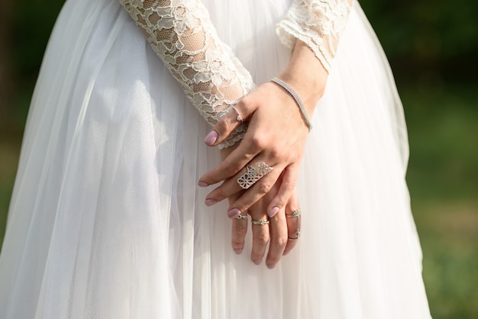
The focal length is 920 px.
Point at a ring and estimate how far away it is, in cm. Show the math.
Location: (253, 175)
Edges: (239, 185), (267, 165)
Apparent size = sqrt((267 - 239)**2 + (185 - 165)**2) = 34 px
Real size ~ 3.4 cm
Distance from the camera = focal length * real size / apparent size = 920 * 3.4 / 34 = 92.0 cm
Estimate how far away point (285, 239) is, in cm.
93.6
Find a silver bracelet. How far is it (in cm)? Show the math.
Location: (295, 99)
Edges: (276, 78), (311, 128)
Apparent size = sqrt((311 - 276)**2 + (128 - 78)**2) = 61 px
Real size ~ 6.2 cm
Distance from the camera = focal length * real size / apparent size = 920 * 6.2 / 61 = 93.5 cm
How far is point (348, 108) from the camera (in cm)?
101.7
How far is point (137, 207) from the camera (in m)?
0.894
